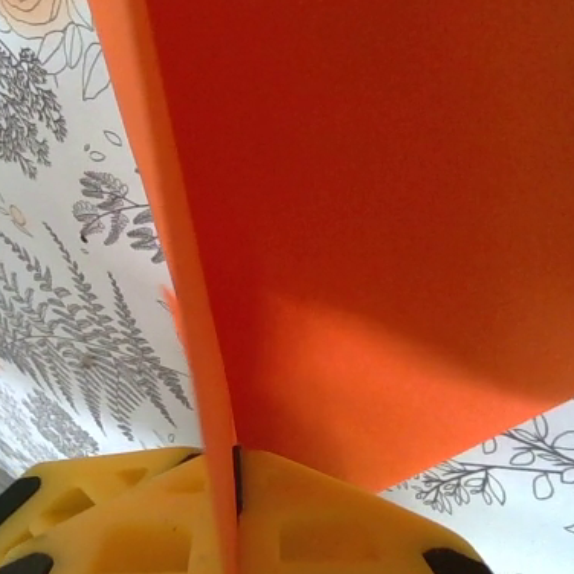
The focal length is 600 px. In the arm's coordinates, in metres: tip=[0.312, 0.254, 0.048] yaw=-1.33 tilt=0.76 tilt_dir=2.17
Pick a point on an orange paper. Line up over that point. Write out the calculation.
Orange paper: pixel (423, 162)
Where the gripper would land: (345, 361)
Error right in the picture ≈ 0.004 m
Error up in the picture ≈ 0.043 m
Picture right, in the arm's axes = (cos(yaw), sin(yaw)) = (cos(-1.33), sin(-1.33)) = (0.238, -0.971)
Picture up, in the arm's axes = (-sin(yaw), cos(yaw)) = (0.971, 0.238)
Move = error right · picture right + error up · picture up = 0.004 · (0.238, -0.971) + 0.043 · (0.971, 0.238) = (0.043, 0.006) m
Goal = tip + move = (0.312, 0.254) + (0.043, 0.006) = (0.355, 0.260) m
Distance to move = √(0.043² + 0.006²) = 0.043 m
Lined up before moving (within 0.02 m)? 0.043 ≥ 0.02, so no
